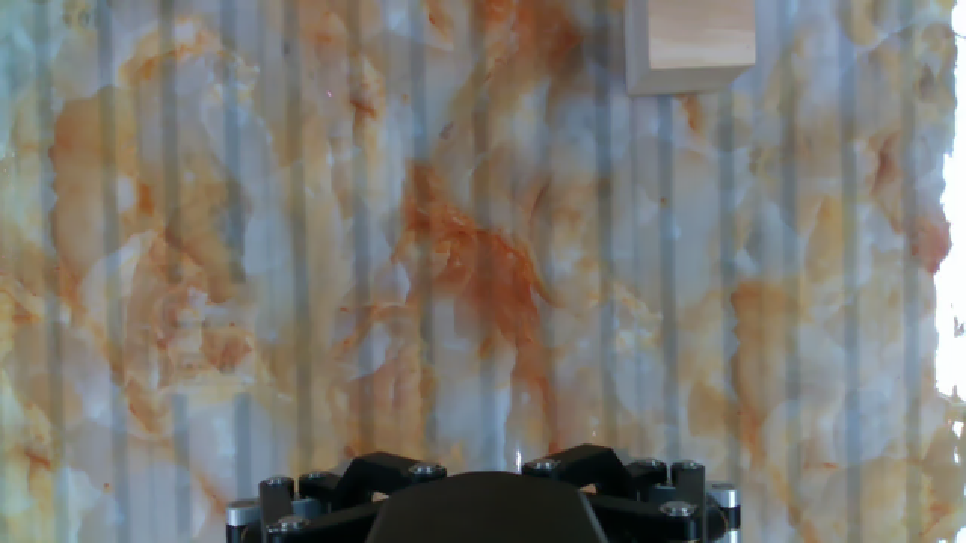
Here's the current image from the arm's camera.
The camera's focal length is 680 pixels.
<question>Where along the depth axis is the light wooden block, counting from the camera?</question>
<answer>~386mm</answer>
